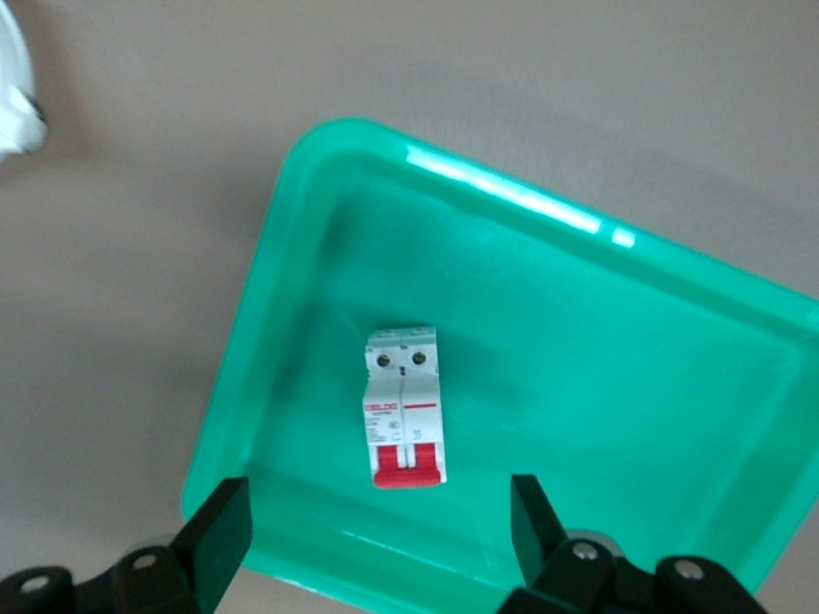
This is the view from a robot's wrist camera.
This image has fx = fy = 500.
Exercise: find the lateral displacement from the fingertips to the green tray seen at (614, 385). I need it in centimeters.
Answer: 13.1 cm to the right.
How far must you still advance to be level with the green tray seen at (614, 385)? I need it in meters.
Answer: Roughly 0.127 m.
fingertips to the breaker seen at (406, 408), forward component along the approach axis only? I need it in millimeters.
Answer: Roughly 67 mm.
